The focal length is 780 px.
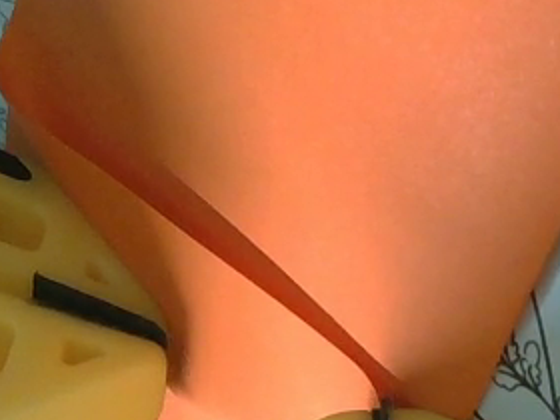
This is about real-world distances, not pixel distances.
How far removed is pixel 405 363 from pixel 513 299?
1.8 centimetres

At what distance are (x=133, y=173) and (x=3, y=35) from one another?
39mm

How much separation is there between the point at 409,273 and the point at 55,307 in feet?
0.178

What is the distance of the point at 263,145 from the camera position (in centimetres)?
9.8

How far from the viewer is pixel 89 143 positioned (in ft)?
0.416

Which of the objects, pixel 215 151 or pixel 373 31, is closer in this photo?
pixel 373 31

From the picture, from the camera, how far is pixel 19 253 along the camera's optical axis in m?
0.119

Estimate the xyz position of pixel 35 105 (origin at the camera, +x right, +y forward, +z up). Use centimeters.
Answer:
(-4.1, 13.5, 1.8)

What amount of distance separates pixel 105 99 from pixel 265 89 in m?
0.035

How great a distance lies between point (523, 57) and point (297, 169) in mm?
34

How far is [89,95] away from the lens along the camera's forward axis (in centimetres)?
12.3

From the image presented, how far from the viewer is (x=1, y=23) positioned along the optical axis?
0.139m

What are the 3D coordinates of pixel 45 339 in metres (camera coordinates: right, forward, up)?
(-0.031, 0.109, -0.017)

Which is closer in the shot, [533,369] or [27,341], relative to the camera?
[533,369]

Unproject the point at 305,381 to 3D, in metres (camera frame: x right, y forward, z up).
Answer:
(0.004, 0.104, -0.022)

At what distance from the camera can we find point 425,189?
0.270 ft

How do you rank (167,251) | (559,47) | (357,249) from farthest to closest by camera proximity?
(167,251)
(357,249)
(559,47)

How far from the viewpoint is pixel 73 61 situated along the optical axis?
4.89 inches

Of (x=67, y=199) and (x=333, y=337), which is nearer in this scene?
(x=333, y=337)

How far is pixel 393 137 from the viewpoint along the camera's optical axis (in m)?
0.083

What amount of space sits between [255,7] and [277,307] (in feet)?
0.127

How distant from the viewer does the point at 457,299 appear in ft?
0.273

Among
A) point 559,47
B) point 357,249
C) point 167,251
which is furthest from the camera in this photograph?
point 167,251
